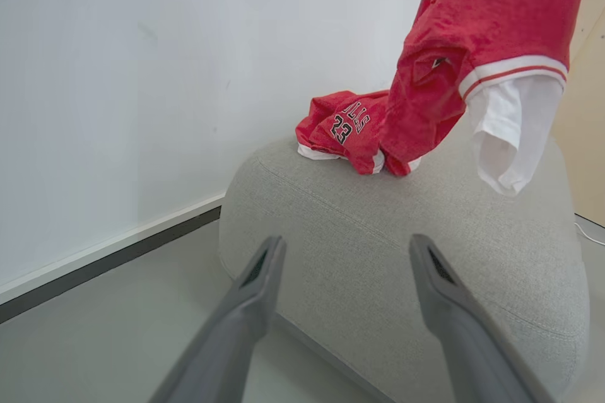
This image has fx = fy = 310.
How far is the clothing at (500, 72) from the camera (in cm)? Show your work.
True size ~ 14.2 cm
Opposite edges: (404, 43), (562, 92)
Size in the image = sqrt((562 - 404)**2 + (92 - 43)**2) = 165 px
Depth = focal length * true size / size in the image = 310 * 14.2 / 165 = 26.7 cm
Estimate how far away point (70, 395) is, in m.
0.430
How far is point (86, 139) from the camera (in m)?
0.463
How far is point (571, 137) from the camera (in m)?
1.303
